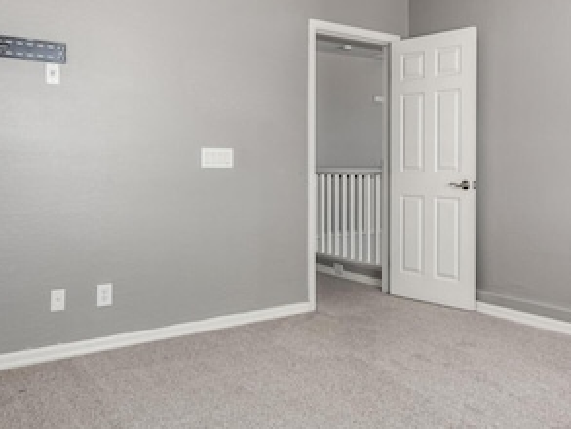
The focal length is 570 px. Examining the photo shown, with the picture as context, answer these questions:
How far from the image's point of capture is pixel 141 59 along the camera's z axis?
351 cm

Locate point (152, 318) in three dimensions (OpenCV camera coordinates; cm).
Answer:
(-79, 62, 370)

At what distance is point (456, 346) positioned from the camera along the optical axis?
134 inches

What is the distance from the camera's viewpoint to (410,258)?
459 centimetres

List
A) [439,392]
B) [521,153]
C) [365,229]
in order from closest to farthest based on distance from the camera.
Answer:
[439,392] < [521,153] < [365,229]

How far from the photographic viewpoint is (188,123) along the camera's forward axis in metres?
3.72

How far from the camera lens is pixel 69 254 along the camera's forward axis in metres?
3.40

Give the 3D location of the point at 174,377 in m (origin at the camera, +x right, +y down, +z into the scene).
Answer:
(-0.54, 0.80, 3.06)

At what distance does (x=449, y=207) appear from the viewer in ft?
13.9

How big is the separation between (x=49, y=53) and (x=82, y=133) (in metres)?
0.47

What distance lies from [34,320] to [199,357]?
91 cm

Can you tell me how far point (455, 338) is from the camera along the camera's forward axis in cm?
356

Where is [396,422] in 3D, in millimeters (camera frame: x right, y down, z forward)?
(476, 854, 2441)

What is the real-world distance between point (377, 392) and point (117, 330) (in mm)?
1651

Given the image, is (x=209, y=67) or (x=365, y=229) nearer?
(x=209, y=67)

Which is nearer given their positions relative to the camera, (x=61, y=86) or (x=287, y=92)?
(x=61, y=86)

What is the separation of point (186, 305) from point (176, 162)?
0.91 meters

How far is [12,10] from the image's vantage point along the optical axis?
3114 millimetres

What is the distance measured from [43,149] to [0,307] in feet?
2.79

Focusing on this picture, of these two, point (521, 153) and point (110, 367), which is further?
point (521, 153)

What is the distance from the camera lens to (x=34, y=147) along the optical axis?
323 centimetres

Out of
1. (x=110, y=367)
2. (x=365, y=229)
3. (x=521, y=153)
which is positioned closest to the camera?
(x=110, y=367)

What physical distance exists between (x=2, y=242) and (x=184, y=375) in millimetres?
1182
